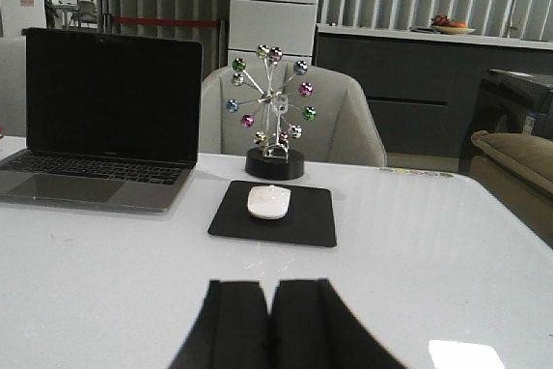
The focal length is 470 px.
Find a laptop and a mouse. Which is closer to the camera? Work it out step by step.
Laptop: pixel (101, 120), depth ≈ 81.5 cm
Mouse: pixel (268, 202), depth ≈ 63.5 cm
Depths: 63.5 < 81.5
Closer to the camera: mouse
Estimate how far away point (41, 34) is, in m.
0.790
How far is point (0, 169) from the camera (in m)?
0.729
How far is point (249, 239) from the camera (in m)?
0.582
